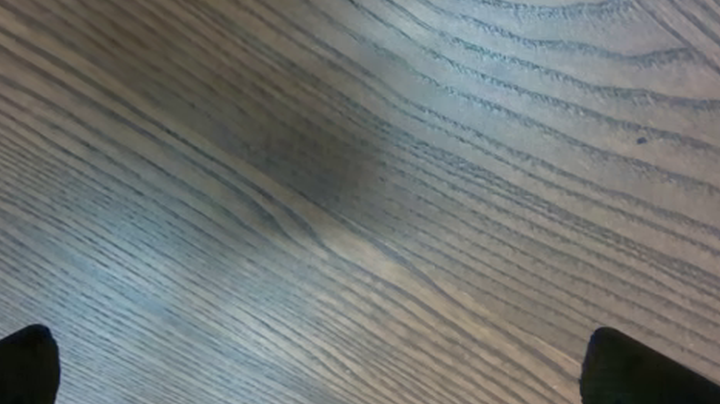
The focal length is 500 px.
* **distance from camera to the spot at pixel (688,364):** 23.7 cm.
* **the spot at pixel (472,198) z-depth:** 19.7 cm.
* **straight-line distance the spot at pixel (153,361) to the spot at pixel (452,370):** 13.0 cm.
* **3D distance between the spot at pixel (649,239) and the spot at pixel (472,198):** 7.6 cm.
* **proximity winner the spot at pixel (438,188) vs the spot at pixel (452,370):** The spot at pixel (438,188).
